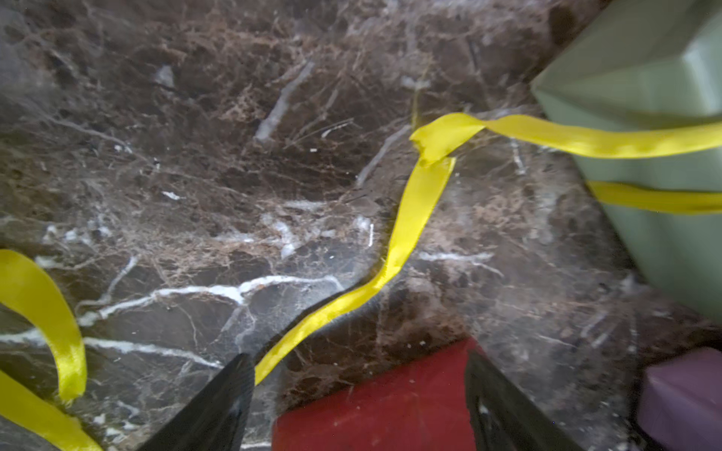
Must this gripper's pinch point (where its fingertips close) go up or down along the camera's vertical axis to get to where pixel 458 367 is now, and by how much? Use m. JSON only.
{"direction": "down", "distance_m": 0.029}

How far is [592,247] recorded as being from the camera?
168 millimetres

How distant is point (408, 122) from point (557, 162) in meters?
0.094

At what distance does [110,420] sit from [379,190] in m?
0.205

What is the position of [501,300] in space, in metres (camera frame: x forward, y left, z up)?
(0.168, -0.096, -0.047)

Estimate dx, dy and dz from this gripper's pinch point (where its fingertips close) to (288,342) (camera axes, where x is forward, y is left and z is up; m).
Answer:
(0.049, 0.039, -0.013)

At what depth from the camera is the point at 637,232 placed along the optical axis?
0.475ft

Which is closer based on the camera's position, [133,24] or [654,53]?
[654,53]

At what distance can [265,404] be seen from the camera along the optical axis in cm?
16.3

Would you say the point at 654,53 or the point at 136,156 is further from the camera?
the point at 136,156

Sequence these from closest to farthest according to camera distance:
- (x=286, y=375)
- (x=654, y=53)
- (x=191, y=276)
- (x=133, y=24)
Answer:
(x=654, y=53) → (x=133, y=24) → (x=191, y=276) → (x=286, y=375)

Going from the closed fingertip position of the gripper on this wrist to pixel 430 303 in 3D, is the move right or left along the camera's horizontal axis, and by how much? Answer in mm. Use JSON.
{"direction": "right", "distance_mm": 46}

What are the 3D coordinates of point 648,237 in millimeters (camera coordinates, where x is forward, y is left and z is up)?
(141, -163, -7)

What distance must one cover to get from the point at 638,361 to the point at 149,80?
0.367 m

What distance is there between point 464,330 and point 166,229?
185 mm

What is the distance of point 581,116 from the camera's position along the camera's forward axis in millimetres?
118

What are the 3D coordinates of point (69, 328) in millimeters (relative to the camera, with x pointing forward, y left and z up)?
(129, 148, -50)

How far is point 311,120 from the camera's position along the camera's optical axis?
125 millimetres

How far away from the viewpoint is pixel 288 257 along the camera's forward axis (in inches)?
5.53

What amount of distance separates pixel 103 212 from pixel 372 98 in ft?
0.464

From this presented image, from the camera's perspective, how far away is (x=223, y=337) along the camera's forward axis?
0.147 metres

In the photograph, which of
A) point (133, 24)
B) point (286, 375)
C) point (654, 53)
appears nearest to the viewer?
point (654, 53)

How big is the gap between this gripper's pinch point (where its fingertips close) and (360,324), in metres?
0.063

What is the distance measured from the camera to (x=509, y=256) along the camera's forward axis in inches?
6.32

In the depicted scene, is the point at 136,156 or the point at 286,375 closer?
the point at 136,156

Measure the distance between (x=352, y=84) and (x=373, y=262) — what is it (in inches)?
3.50

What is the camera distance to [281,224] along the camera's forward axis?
13.5 centimetres
